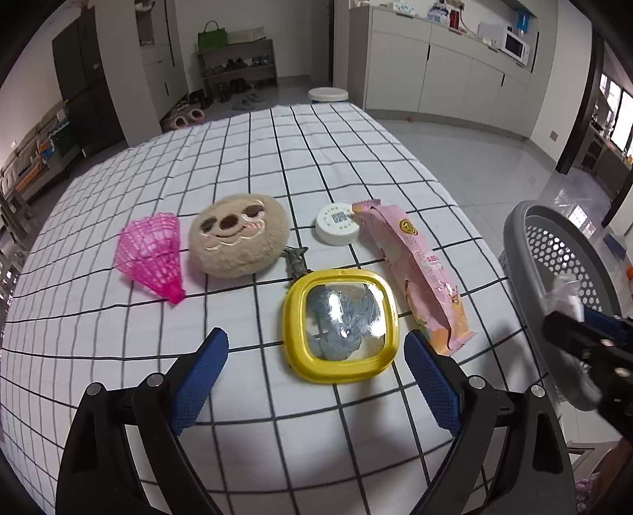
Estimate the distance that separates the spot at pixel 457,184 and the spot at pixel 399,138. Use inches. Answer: 18.7 in
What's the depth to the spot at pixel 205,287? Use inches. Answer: 6.7 in
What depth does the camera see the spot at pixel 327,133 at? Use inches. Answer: 12.4 in
